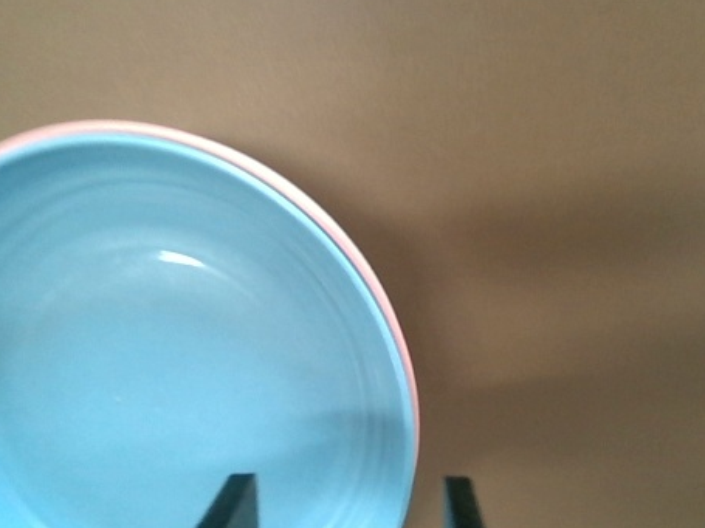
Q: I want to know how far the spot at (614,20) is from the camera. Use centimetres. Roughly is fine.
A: Estimated at 20 cm.
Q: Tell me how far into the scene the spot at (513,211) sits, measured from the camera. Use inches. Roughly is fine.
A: Maybe 8 in.
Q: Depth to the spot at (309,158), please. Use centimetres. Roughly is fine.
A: 22 cm.
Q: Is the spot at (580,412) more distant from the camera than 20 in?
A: No.
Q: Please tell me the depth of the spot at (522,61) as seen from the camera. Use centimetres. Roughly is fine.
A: Somewhere near 21 cm.
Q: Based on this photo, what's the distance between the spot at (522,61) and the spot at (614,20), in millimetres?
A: Looks like 33 mm.
